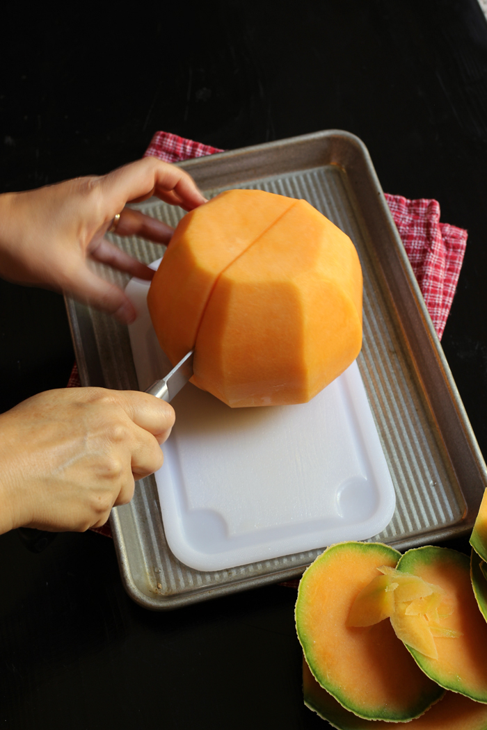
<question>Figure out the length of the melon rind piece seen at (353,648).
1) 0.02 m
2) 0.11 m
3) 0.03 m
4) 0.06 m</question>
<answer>2</answer>
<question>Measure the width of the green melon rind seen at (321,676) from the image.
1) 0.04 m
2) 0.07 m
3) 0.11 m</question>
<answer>3</answer>
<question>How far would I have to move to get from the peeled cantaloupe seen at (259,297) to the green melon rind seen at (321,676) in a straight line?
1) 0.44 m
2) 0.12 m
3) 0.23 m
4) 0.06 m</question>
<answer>3</answer>
